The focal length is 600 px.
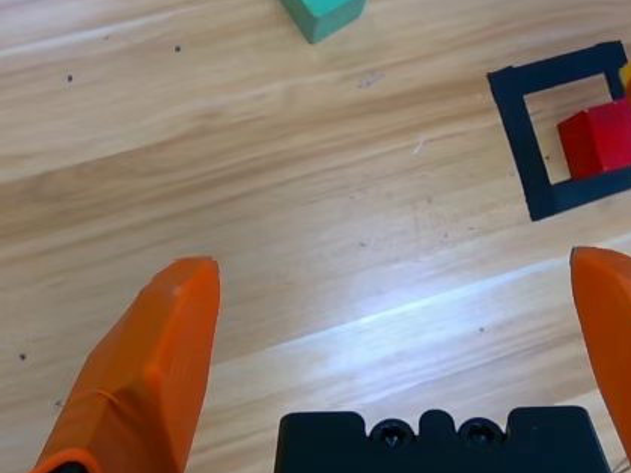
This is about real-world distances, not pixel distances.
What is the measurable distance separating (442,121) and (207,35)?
0.159m

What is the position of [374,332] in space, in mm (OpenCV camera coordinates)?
(37, 60, 371)

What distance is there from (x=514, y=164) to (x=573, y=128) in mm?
43

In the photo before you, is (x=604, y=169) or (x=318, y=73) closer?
(x=604, y=169)

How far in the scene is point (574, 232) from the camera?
0.384 meters

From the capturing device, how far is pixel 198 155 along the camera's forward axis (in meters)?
0.372

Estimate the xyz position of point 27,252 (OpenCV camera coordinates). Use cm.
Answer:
(-16.9, 0.9, 36.1)

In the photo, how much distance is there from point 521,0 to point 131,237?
0.298m

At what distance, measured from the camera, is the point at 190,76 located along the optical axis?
375 mm

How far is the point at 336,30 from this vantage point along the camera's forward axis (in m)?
0.382

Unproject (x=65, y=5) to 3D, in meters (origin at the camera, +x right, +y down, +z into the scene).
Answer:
(-0.152, -0.141, 0.373)

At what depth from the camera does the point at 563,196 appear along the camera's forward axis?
1.264 feet

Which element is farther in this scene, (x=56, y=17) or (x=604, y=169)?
(x=56, y=17)

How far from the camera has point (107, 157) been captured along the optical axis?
36.8 centimetres

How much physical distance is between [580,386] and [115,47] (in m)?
0.367

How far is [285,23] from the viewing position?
38.1 cm

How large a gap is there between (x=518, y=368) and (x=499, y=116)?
0.166 m

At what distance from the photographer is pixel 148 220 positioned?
367 millimetres

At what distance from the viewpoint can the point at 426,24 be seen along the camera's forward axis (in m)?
0.387

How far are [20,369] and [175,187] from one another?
0.456 ft
